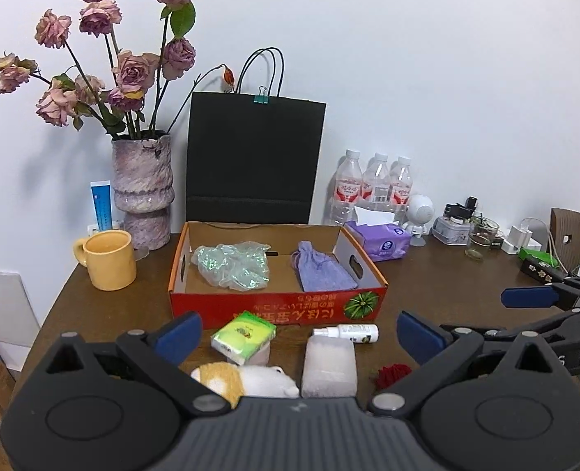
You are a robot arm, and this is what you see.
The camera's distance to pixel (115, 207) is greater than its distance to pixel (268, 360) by 0.21 m.
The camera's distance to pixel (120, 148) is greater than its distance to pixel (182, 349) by 0.38 m.
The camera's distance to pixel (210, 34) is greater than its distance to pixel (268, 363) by 0.15 m.
